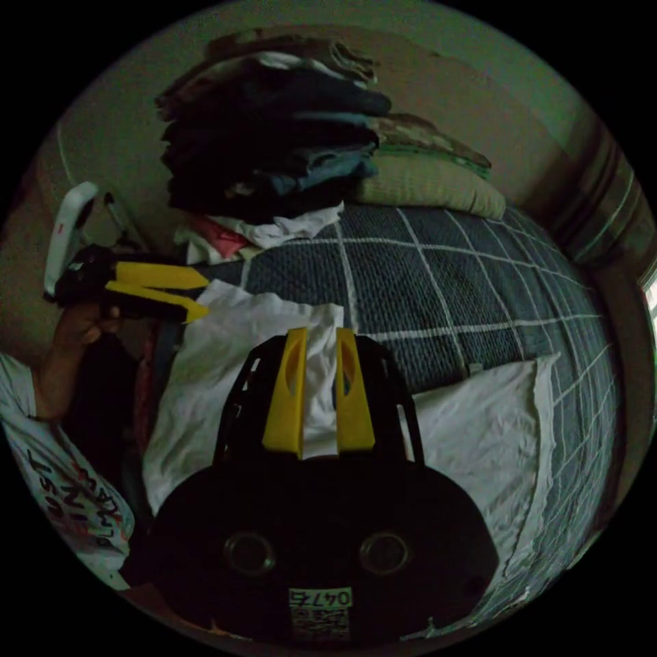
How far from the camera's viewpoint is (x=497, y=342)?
0.908ft

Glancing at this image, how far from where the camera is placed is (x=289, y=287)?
0.929 feet

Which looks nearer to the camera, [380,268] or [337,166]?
[337,166]

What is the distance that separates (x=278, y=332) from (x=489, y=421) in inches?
13.21

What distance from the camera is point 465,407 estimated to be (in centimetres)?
21.7

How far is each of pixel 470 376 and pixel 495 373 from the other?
4.0 cm

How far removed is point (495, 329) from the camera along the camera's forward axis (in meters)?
0.29

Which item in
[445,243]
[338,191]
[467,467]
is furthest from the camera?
[445,243]

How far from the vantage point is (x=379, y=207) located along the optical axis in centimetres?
39.4

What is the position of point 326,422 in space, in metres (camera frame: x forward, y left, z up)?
(0.209, 0.006, -0.100)

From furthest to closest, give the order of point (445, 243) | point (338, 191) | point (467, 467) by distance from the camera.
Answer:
1. point (445, 243)
2. point (338, 191)
3. point (467, 467)

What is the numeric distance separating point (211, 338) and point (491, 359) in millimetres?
442

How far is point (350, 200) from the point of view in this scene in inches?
14.72

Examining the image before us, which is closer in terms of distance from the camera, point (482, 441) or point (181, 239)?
point (482, 441)

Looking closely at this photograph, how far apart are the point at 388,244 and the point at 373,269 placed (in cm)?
8.0

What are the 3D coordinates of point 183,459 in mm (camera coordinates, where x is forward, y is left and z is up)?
(172, 188, -157)

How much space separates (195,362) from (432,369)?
330mm

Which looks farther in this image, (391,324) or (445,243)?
(445,243)

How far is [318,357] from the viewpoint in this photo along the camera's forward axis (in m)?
0.23

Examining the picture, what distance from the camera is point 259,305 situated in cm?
26.1

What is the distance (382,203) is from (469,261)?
23.9cm

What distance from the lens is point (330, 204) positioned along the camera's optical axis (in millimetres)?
299

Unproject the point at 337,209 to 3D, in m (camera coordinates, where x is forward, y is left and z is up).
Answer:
(0.336, -0.012, 0.248)
